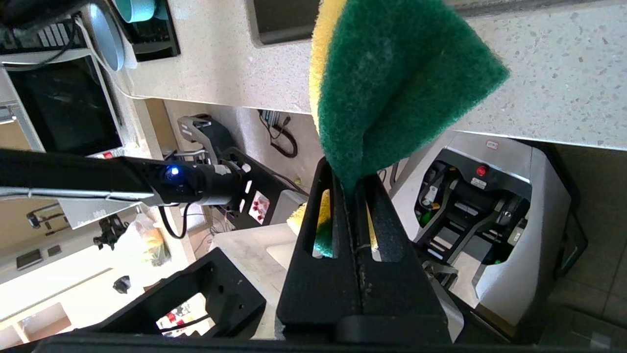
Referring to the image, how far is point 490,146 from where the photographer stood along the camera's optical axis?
87.4 centimetres

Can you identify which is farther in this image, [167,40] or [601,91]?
[167,40]

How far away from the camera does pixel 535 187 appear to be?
2.694ft

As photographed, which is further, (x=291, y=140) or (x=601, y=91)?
(x=291, y=140)

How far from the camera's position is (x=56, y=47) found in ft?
3.437

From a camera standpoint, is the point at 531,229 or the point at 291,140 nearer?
the point at 531,229

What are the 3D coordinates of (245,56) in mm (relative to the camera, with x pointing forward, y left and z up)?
(520, 115, 198)

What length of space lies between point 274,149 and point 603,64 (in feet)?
6.271

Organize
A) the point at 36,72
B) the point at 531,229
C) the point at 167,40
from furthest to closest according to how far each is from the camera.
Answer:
the point at 36,72, the point at 531,229, the point at 167,40

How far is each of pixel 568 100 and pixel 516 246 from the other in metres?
0.834

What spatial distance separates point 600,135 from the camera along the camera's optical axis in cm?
22.3

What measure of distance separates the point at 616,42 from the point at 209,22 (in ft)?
1.844

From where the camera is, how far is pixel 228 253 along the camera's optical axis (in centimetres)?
33.3

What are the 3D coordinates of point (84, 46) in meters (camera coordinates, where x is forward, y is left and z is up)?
(1.098, 0.813, 0.456)

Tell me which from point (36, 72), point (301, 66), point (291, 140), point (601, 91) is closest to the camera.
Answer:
point (601, 91)

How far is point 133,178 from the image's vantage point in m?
0.505

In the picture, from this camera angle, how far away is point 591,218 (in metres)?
0.967

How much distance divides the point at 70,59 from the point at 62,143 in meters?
0.320

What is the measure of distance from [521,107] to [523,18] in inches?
2.65

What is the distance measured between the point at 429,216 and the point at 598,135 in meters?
0.958

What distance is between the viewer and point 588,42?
0.215 meters

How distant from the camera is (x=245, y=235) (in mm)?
381

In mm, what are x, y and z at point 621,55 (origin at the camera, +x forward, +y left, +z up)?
(205, -204, 79)
